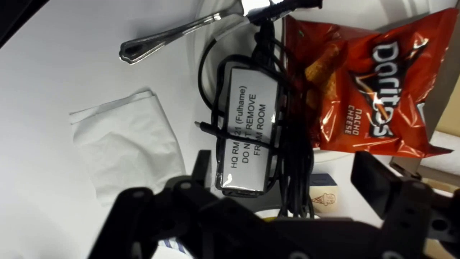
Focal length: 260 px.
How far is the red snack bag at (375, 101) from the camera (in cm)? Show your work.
True size ≈ 10.4 cm
Endpoints: (372, 31), (378, 154)
Size in pixels = √((378 - 372)² + (154 - 31)²) = 123 px
Distance from the camera = focal length · true size / size in pixels = 260 · 10.4 / 123 = 22.0 cm
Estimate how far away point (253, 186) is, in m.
0.238
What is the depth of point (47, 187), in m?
0.312
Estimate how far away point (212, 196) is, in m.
0.106
